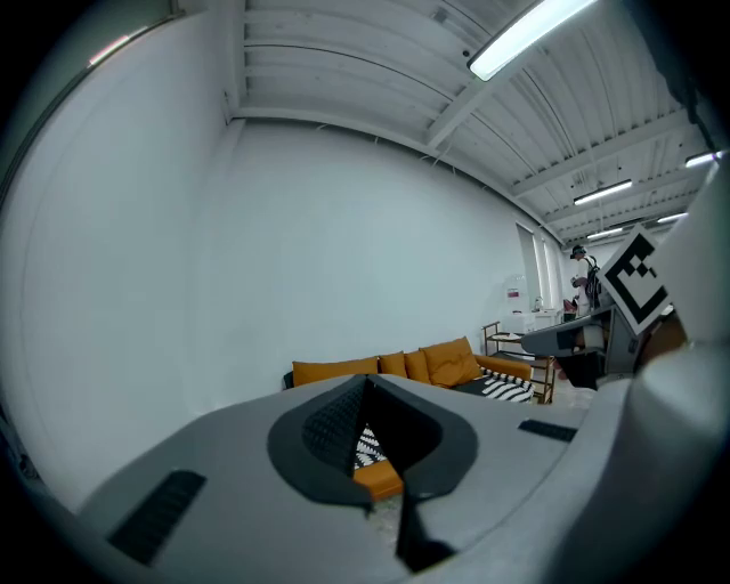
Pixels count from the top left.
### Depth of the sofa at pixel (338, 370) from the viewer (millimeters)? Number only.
962

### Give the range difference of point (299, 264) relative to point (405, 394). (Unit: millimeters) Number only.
1019

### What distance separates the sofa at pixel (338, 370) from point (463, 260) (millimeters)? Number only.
1591

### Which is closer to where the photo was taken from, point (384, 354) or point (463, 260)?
point (384, 354)

